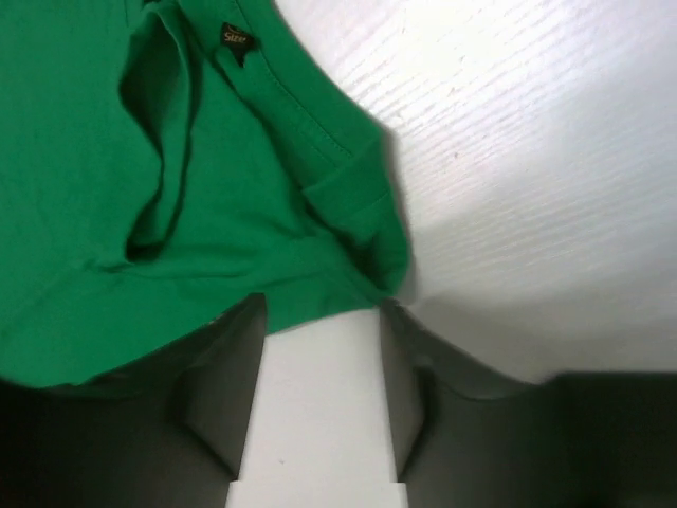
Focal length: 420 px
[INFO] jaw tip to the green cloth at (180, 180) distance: 11 cm.
